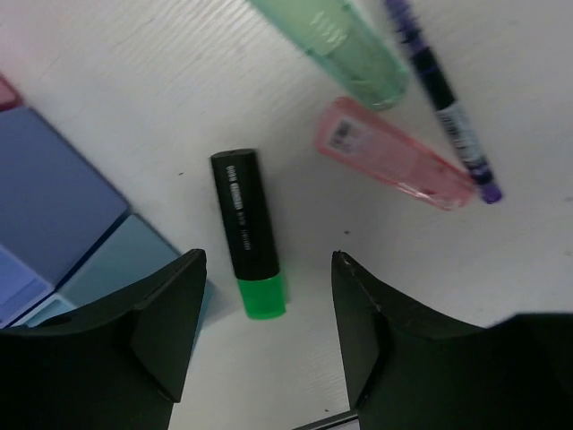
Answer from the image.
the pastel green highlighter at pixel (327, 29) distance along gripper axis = 2.6in
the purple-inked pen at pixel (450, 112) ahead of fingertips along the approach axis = 2.1in
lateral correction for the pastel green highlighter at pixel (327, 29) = right
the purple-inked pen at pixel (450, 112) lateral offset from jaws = right 3.2in
